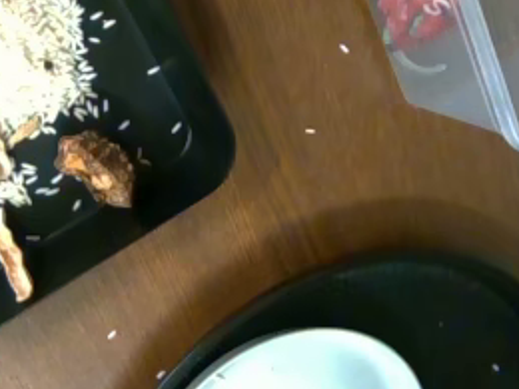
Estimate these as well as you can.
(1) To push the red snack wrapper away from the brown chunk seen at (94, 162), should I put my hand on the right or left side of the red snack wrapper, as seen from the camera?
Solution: left
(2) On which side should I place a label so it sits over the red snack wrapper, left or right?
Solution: right
